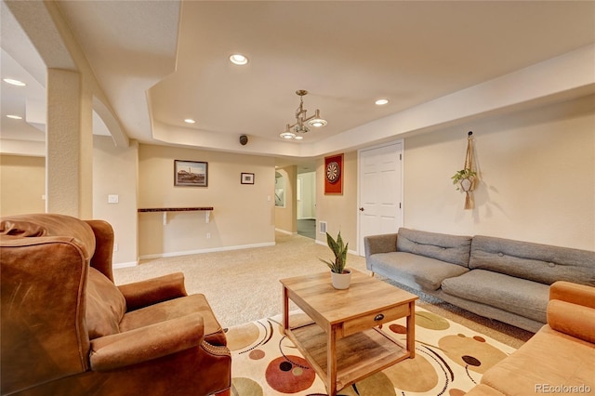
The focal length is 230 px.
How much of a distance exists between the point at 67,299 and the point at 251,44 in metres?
1.99

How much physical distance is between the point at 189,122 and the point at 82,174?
260 centimetres

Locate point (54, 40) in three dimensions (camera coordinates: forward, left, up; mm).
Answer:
(1320, 1372, 889)

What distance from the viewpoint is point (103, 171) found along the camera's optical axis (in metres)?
3.79

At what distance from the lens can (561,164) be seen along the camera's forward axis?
2334 mm

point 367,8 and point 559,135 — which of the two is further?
point 559,135

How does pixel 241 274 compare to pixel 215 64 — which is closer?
pixel 215 64

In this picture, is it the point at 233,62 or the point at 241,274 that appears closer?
the point at 233,62

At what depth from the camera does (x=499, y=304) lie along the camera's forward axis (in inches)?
76.7

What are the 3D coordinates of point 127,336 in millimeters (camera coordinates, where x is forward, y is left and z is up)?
(989, 717, -583)

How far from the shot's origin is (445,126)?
3195 millimetres

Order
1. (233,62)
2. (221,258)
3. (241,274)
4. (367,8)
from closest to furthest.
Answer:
(367,8)
(233,62)
(241,274)
(221,258)

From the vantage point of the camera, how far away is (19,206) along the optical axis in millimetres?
5371

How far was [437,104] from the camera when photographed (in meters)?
3.00

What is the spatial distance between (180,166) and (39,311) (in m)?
4.18

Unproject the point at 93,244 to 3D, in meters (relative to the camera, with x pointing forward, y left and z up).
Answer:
(1.40, 1.22, -0.28)

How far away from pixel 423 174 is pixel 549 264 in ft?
5.79

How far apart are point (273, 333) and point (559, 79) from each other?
337 centimetres

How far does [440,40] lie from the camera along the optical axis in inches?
73.6

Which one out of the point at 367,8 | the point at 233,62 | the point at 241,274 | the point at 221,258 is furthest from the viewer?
the point at 221,258

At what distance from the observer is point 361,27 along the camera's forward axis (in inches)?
67.7

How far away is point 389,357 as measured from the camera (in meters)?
1.65

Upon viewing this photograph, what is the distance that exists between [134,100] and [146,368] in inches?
99.3
